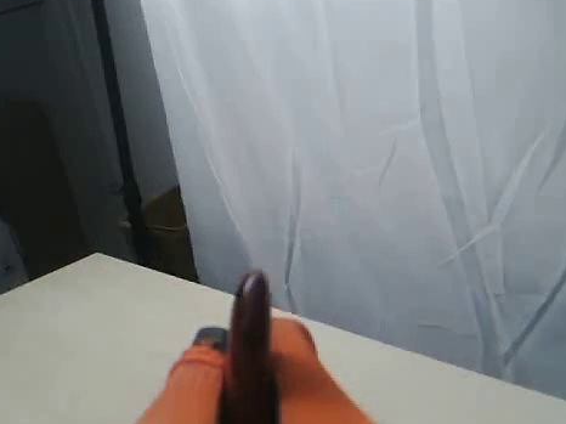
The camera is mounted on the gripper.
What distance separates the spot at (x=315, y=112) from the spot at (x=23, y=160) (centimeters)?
~122.6 cm
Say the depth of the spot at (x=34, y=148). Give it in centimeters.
~165.3 cm
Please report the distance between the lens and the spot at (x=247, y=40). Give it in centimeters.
~69.6 cm
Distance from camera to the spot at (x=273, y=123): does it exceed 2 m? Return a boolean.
false
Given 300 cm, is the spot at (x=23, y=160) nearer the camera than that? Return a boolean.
true
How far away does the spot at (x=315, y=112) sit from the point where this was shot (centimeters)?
~66.7 cm
